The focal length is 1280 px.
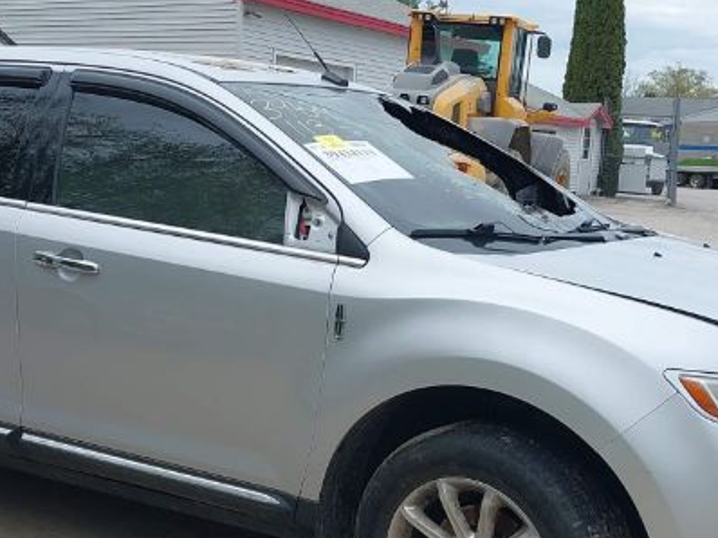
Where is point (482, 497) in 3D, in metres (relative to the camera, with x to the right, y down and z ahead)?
(0.36, 0.66, 3.71)

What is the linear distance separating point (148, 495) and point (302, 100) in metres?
1.51

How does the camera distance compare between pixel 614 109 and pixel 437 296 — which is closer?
pixel 437 296

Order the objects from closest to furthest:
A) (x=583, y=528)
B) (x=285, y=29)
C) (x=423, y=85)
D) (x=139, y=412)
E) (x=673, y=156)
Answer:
1. (x=583, y=528)
2. (x=139, y=412)
3. (x=423, y=85)
4. (x=285, y=29)
5. (x=673, y=156)

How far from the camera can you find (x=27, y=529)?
508 cm

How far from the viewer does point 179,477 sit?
13.8 feet

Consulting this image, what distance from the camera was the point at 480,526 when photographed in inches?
144

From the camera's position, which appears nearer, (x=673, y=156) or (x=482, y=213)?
(x=482, y=213)

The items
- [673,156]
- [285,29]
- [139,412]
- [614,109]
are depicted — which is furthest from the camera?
[614,109]

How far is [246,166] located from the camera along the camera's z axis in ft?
14.0

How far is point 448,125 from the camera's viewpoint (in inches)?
205

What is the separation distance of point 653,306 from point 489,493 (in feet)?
2.32

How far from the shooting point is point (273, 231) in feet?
13.6

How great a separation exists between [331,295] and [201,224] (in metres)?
0.59

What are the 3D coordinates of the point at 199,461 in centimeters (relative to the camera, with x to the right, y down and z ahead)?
(-53, 63, 418)

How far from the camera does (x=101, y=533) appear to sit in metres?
5.07

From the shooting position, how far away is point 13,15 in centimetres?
2480

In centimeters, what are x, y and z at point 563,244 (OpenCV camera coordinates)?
(70, -8, 440)

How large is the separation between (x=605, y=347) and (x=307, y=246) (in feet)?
3.39

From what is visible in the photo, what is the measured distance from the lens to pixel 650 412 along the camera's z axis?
3.43 metres

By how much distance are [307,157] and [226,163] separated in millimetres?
301

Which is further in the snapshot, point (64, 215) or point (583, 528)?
point (64, 215)

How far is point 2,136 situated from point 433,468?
2.18m
